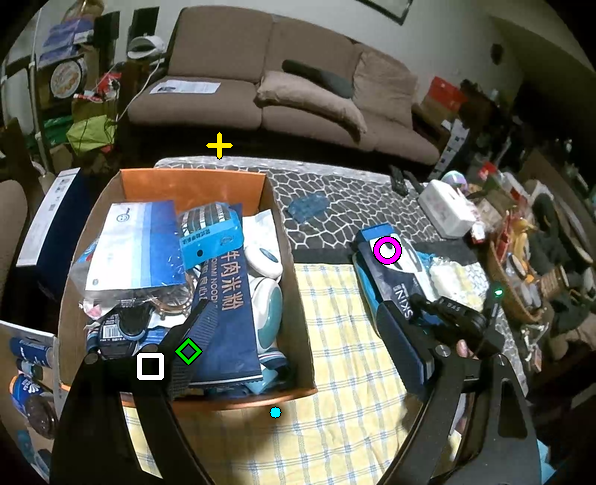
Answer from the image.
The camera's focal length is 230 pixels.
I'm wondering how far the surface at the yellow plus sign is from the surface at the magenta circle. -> Approximately 876 millimeters
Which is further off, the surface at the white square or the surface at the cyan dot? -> The surface at the cyan dot
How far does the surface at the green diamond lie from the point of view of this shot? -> Approximately 81 millimeters
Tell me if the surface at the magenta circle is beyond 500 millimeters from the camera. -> No
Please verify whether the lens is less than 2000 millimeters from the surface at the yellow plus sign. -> Yes
